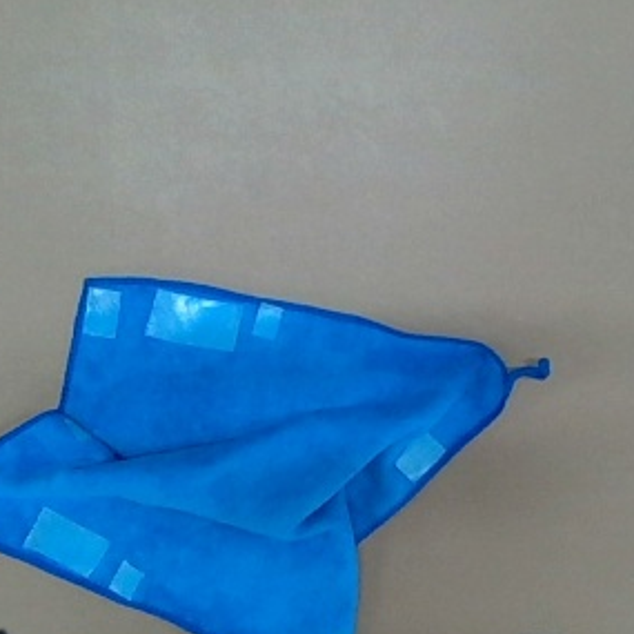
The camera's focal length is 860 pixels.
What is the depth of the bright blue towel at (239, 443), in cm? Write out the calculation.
Physical size: about 22.5 cm
Edge pixels: (162, 615), (302, 304)
Size in pixels = sqrt((302 - 162)^2 + (615 - 304)^2) = 341 px
Depth = focal length * physical size / size in pixels = 860 * 22.5 / 341 = 56.7 cm
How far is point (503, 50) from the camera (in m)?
0.515
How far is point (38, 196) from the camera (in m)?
0.524
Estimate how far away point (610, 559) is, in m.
0.569
